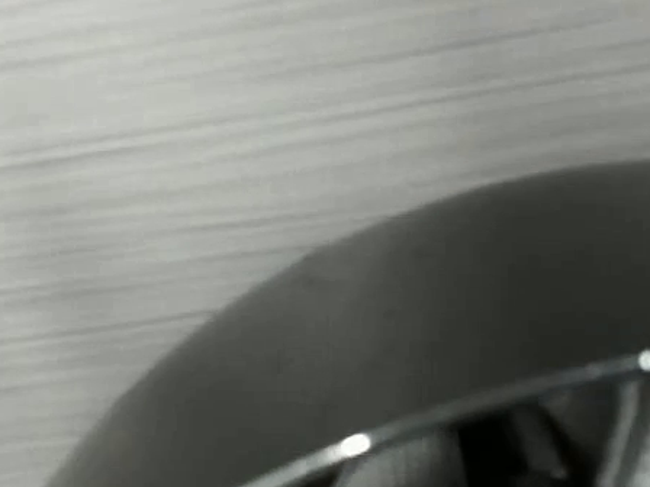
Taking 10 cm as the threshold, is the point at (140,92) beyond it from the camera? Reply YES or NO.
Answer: YES
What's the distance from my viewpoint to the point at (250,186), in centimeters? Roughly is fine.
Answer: around 19 cm
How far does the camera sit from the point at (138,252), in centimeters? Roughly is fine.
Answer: around 20 cm
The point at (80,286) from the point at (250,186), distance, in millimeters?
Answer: around 37 mm
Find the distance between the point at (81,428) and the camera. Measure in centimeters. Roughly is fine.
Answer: around 20 cm
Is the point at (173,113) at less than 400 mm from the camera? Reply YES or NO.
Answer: YES
